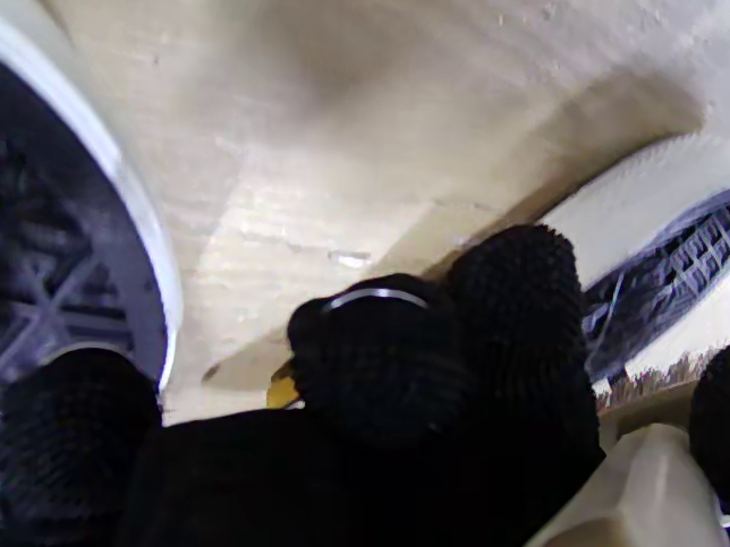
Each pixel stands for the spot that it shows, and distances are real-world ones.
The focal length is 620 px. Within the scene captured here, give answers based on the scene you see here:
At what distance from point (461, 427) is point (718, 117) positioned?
19.3 cm

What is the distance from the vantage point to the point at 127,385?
0.255 ft

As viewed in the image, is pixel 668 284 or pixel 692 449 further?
pixel 668 284

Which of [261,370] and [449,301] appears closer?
[449,301]

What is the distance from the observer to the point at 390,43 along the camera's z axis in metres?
0.138

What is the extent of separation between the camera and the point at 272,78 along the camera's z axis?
0.450 ft

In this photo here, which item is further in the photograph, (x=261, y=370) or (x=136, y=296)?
(x=261, y=370)

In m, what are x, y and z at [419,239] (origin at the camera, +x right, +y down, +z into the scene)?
(0.020, -0.012, 0.223)

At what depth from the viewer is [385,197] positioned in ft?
0.628

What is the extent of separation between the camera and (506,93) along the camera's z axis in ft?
0.544

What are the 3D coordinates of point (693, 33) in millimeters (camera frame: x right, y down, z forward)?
(89, -65, 167)

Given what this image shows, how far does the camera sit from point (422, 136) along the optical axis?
171mm

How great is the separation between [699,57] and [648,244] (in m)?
0.055

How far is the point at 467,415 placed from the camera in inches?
2.74

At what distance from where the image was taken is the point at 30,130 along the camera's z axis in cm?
8.4

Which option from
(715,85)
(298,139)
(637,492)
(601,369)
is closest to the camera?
(637,492)

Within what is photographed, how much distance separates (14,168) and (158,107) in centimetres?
5.3

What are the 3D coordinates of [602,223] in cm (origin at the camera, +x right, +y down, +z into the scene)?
(7.4, -1.5, 19.1)

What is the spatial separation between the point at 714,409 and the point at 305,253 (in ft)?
0.478

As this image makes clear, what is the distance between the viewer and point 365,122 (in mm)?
159

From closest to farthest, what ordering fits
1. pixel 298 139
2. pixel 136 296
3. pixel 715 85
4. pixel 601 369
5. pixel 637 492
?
1. pixel 637 492
2. pixel 136 296
3. pixel 298 139
4. pixel 715 85
5. pixel 601 369

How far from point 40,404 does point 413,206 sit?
0.473 feet
